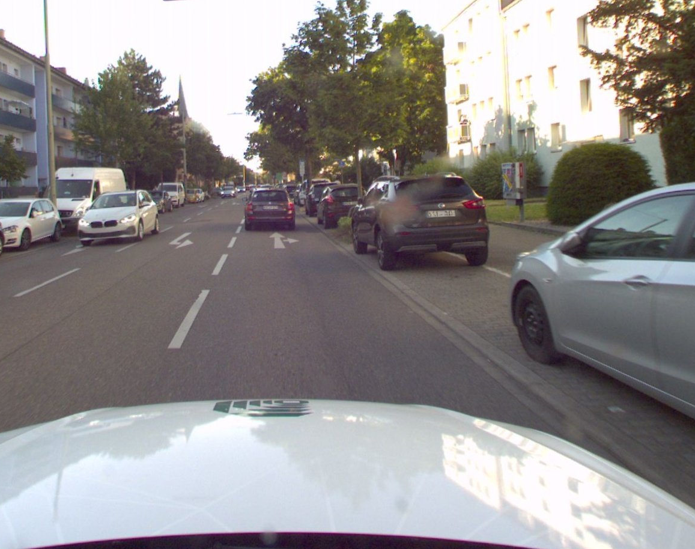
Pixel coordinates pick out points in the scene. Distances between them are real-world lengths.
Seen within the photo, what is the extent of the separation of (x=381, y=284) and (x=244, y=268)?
9.23 ft

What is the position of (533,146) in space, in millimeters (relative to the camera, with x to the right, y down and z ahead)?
(9604, -6861, 32356)

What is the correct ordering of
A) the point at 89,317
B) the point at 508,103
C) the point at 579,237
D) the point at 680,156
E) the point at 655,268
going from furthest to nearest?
the point at 508,103
the point at 680,156
the point at 89,317
the point at 579,237
the point at 655,268

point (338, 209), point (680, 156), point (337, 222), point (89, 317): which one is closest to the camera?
point (89, 317)

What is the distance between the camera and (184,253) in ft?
42.0

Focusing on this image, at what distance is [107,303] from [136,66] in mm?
53801

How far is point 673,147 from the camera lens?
16.0m

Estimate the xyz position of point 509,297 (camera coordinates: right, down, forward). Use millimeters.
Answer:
(1400, 170, 5676)

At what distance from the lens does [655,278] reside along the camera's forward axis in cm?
364

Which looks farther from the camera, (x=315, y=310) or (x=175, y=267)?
(x=175, y=267)

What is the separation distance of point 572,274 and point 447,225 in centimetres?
537

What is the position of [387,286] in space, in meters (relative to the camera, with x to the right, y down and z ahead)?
(0.50, 0.14, 8.79)

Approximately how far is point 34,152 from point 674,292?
49054 mm

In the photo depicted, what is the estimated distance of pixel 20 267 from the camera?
11.5 meters

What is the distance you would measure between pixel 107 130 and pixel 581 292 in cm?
2574

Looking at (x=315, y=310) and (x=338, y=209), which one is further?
(x=338, y=209)

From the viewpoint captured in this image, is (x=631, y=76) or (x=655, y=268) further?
(x=631, y=76)

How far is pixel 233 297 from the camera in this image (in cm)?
783

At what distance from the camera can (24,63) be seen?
41.3m

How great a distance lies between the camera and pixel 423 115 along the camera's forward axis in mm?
44675

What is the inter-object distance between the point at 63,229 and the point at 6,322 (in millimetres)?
13536

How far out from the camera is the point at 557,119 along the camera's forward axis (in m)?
29.2

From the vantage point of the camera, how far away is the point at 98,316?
21.7 feet
